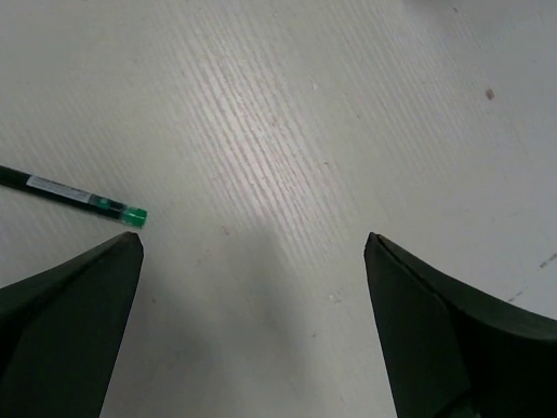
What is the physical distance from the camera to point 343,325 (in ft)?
0.80

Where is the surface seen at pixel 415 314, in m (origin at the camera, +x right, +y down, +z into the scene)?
(0.033, 0.026, 0.104)

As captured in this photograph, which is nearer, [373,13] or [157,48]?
[157,48]

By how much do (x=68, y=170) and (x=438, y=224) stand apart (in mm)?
209

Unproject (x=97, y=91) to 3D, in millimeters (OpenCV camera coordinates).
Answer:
(-94, -61, 215)

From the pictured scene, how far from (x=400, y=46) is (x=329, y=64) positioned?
0.150 feet

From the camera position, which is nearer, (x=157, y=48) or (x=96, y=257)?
(x=96, y=257)

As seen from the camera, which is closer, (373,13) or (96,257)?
(96,257)

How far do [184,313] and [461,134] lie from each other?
19.2 centimetres

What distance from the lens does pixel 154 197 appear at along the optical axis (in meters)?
0.22

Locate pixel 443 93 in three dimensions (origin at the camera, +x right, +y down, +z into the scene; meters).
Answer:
(0.099, -0.069, 0.253)

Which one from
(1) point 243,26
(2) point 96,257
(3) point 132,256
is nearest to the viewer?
(2) point 96,257

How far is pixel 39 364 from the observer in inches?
3.40

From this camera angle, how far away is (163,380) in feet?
0.74

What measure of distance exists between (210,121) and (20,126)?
96 millimetres

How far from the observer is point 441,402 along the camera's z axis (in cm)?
8.9

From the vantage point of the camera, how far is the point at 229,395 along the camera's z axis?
232 mm

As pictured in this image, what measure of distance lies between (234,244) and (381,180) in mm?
92

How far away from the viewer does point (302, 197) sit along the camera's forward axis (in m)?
0.24

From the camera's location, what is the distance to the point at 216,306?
0.753ft

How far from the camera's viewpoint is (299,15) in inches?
9.23

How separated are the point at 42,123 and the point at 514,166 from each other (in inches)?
10.70

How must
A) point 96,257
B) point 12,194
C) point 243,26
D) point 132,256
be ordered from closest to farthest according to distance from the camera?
1. point 96,257
2. point 132,256
3. point 12,194
4. point 243,26
